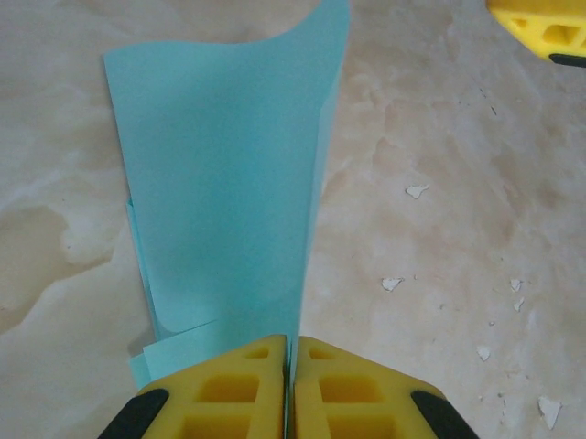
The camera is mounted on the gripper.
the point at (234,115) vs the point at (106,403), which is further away The point at (234,115) is further away.
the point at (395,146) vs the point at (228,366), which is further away The point at (395,146) is further away.
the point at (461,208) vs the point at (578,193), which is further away The point at (578,193) is further away.
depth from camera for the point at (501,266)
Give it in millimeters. Looks like 183 millimetres.
